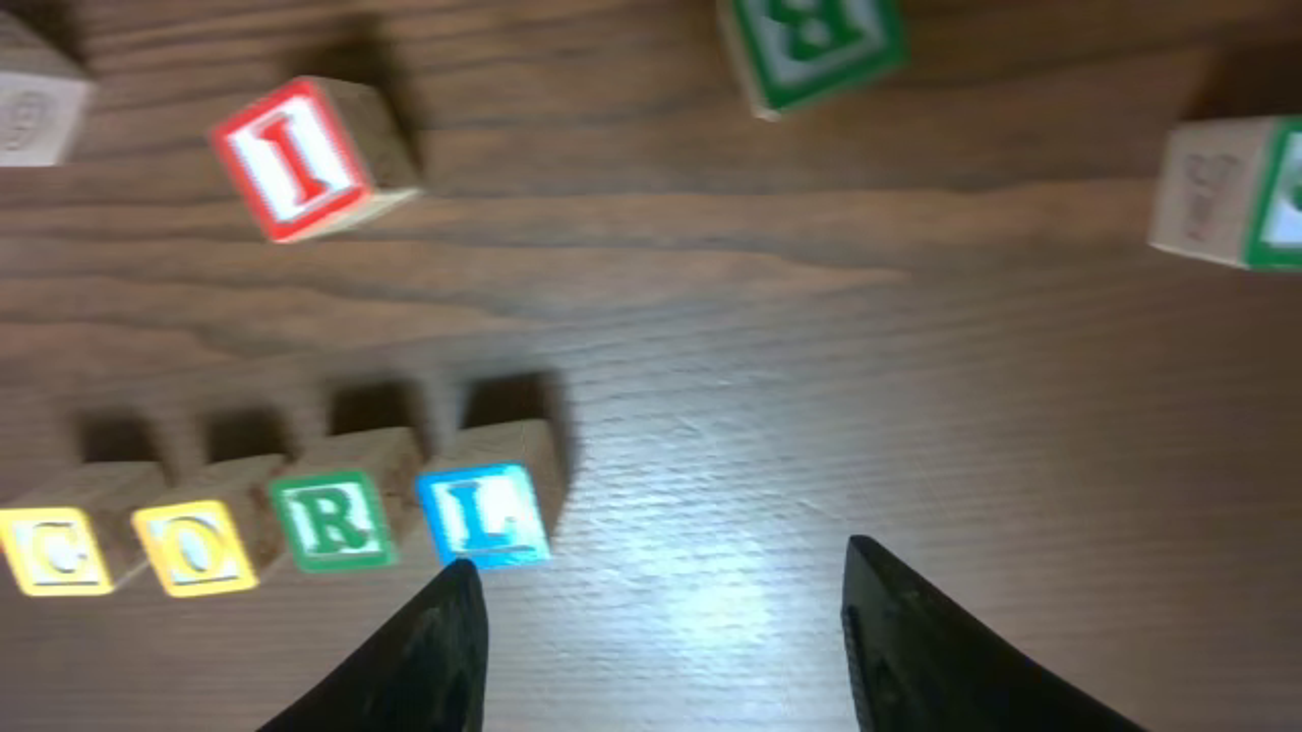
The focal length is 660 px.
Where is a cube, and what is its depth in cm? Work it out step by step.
Pixel: (314, 155)
Edges: (242, 196), (392, 118)
Apparent size = sqrt((392 - 242)**2 + (196 - 118)**2) = 169 px
Physical size ~ 4.2 cm
Depth = focal length * physical size / apparent size = 660 * 4.2 / 169 = 16.4 cm
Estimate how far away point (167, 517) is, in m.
0.187
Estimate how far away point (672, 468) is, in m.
0.200
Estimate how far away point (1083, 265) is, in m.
0.172
